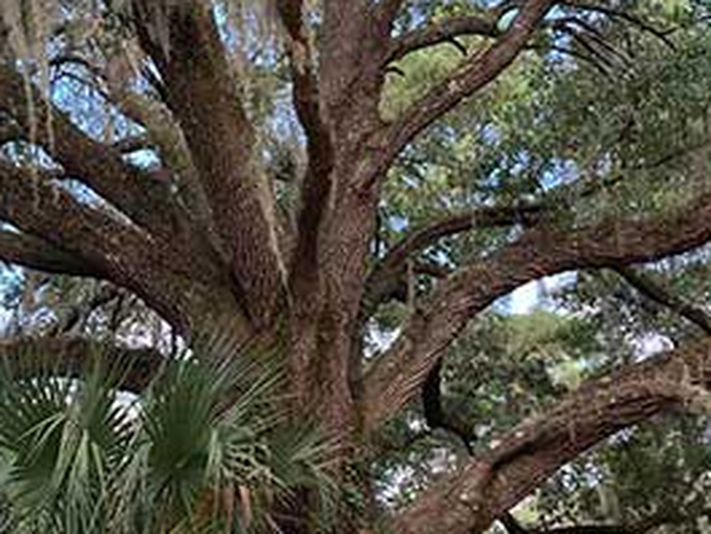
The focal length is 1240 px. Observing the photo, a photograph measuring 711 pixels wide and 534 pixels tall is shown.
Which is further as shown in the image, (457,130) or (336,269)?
(457,130)

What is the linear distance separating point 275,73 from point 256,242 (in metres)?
1.08

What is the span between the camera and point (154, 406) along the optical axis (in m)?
6.22

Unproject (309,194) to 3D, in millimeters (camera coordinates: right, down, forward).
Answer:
(-257, -403, 6895)

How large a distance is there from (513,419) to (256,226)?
18.8 ft

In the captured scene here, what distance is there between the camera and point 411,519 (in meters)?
7.74

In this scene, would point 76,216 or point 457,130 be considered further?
point 457,130

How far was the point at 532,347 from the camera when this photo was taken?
13453 millimetres

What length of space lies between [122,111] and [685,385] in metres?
4.77

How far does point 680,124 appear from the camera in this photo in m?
8.78

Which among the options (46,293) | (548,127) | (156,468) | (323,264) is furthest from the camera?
(46,293)

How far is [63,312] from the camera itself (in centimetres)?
1092

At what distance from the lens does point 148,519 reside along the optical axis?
6073 millimetres

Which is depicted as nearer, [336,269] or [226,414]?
[226,414]

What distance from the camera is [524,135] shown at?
957cm

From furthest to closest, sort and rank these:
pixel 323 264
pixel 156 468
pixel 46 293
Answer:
1. pixel 46 293
2. pixel 323 264
3. pixel 156 468

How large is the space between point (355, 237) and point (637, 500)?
558cm

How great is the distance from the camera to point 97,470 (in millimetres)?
6120

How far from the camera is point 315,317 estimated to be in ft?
25.7

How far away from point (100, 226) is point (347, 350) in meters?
1.82

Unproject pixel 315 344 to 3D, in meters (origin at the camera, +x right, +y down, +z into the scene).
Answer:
(-0.26, 0.49, 7.85)

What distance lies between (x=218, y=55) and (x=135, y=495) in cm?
304

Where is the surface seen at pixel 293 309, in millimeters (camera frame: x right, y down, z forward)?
(-393, 270, 7815)
